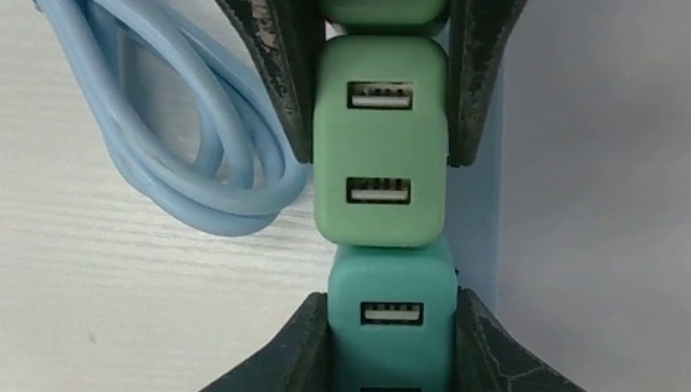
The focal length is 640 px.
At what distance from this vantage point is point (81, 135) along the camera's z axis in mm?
207

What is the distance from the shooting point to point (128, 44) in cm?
19.5

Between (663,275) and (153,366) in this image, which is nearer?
(663,275)

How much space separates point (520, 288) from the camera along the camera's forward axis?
0.634 feet

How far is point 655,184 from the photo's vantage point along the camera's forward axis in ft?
0.603

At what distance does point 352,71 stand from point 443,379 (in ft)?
0.206

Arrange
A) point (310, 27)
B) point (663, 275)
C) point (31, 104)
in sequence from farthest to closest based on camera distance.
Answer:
1. point (31, 104)
2. point (663, 275)
3. point (310, 27)

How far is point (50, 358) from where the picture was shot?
0.218 meters

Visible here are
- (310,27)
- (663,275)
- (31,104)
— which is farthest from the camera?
(31,104)

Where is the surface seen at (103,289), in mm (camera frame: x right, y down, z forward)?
(-78, 31, 212)

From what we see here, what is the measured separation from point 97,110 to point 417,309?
0.328 feet

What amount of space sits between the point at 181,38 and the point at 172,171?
0.035m

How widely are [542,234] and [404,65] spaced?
96mm

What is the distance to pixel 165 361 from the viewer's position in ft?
0.698

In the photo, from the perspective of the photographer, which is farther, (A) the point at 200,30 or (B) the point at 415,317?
(A) the point at 200,30

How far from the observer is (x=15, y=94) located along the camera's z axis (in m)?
0.208

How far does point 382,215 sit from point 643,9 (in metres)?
0.114

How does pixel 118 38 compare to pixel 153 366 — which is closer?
pixel 118 38

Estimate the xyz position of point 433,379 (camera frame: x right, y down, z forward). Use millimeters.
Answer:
(18, 37, 125)

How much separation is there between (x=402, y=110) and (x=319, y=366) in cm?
4.8

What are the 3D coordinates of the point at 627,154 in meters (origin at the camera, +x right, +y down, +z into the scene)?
(0.085, -0.012, 0.184)

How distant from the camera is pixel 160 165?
0.163 meters

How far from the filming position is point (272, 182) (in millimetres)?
183
